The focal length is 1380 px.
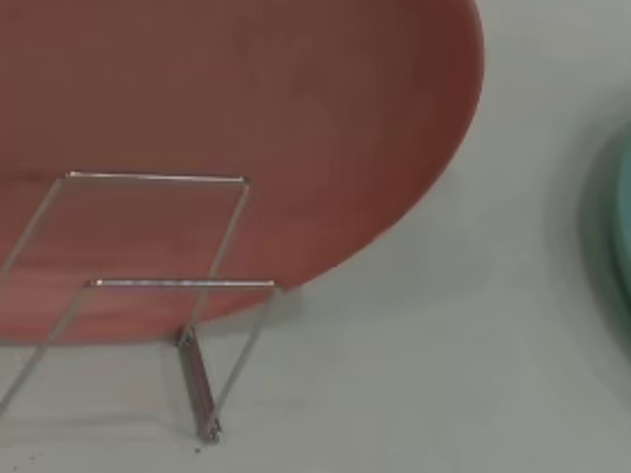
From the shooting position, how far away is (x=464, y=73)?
381 mm

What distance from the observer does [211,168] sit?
1.310ft

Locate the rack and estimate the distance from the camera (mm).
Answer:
(184,284), 426 mm

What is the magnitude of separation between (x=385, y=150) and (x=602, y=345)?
0.501 ft

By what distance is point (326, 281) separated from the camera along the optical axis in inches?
19.10

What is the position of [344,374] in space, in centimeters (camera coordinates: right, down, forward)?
(1.0, 4.7, 46.8)

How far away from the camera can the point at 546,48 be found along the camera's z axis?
596 millimetres

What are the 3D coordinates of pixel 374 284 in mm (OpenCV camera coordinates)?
(21, 17, 493)

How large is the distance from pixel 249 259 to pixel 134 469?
0.245 ft

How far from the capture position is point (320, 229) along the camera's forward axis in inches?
16.92

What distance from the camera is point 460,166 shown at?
539mm

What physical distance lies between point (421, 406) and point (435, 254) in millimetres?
64

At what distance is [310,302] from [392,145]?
3.56 inches

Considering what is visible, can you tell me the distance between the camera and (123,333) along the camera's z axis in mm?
441

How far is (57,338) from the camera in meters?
0.43
